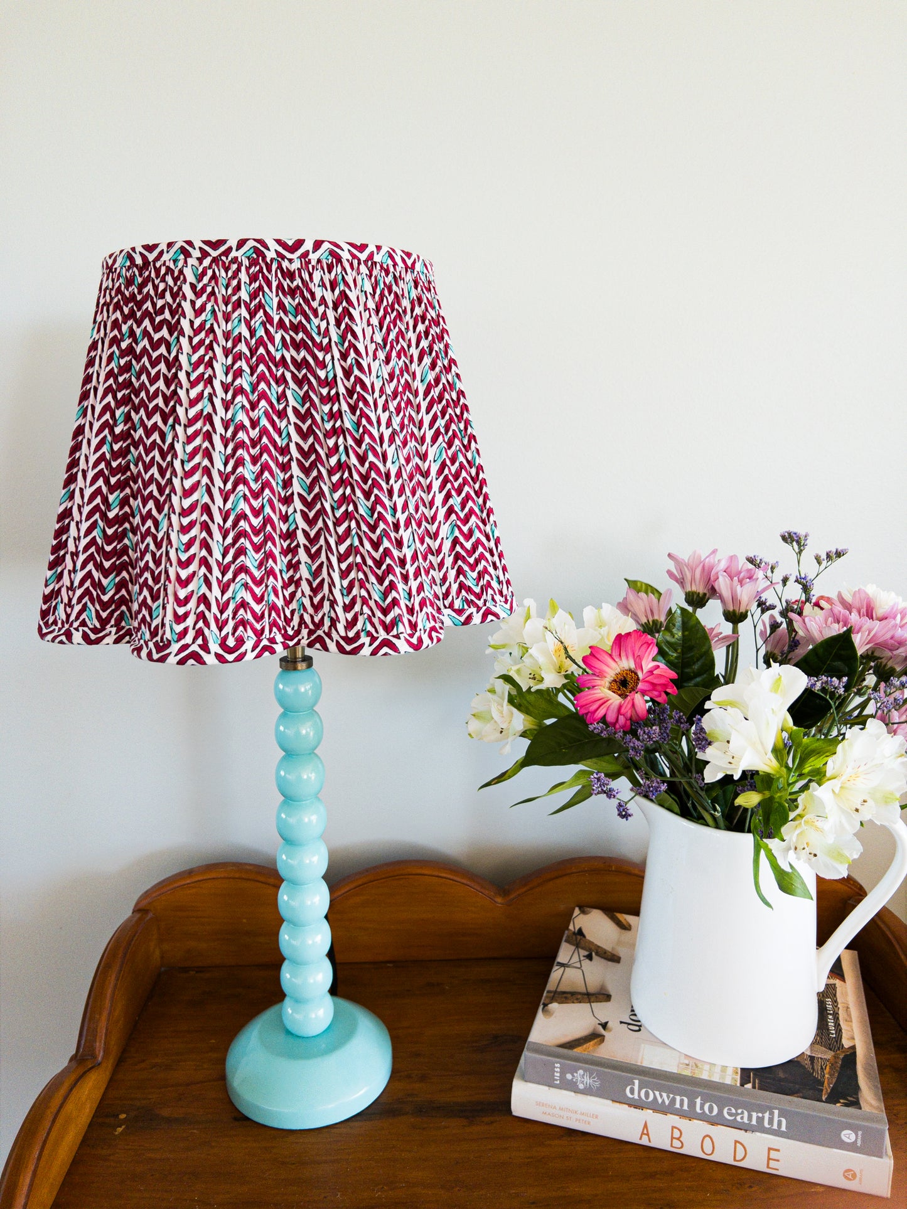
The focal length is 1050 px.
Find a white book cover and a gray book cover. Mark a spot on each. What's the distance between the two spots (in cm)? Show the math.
White book cover: at (703, 1139), depth ≈ 71.8 cm
Gray book cover: at (687, 1085), depth ≈ 71.6 cm
Gap across the image ≈ 4.0 cm
Depth gap = 71.8 - 71.6 = 0.2 cm
Distance = √(gap across the image² + depth gap²) = √(4.0² + 0.2²) = 4.0 cm
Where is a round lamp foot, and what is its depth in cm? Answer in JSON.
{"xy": [309, 1069], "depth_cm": 76.5}
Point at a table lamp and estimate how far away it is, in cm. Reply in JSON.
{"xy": [275, 542], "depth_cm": 62.6}
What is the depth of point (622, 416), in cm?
89.8
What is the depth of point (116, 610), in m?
0.665
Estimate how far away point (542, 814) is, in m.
0.972
